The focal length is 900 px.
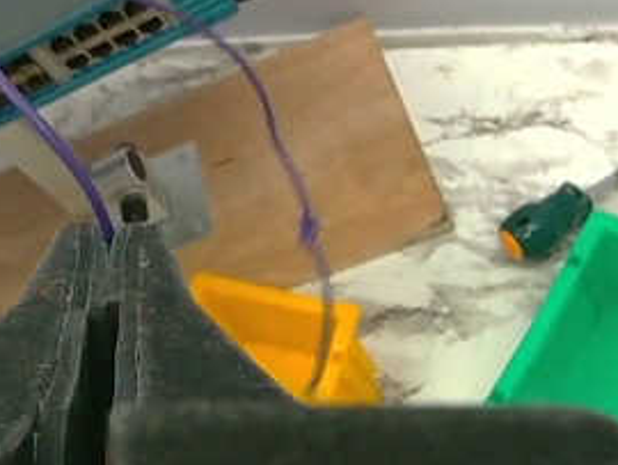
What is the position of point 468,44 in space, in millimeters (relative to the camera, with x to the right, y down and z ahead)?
(126, -152, 741)

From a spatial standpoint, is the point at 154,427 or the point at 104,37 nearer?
the point at 154,427

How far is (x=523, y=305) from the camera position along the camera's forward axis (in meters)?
0.616

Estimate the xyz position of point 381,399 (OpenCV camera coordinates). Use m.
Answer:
(0.044, 0.106, 0.614)

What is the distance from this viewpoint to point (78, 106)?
0.855m

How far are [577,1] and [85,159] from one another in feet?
1.401

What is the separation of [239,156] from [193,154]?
0.042 m

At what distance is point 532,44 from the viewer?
28.31 inches

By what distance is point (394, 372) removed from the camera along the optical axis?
0.619 meters

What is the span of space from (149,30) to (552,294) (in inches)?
10.42

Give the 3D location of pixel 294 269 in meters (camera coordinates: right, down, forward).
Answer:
(-0.013, 0.026, 0.670)

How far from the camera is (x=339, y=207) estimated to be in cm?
68.2

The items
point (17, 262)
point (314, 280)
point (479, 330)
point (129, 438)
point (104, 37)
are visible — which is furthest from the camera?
point (17, 262)

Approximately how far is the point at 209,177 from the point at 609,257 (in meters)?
0.315

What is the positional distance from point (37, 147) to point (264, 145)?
0.629 feet

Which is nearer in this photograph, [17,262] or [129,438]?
[129,438]

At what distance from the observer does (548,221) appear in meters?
0.607

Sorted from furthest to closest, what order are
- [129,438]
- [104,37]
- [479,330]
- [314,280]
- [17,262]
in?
[17,262], [314,280], [479,330], [104,37], [129,438]

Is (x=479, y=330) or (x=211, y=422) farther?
(x=479, y=330)

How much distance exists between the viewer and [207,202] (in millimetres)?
720

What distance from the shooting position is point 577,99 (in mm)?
681

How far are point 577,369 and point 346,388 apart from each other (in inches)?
5.44

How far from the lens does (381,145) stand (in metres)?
0.698
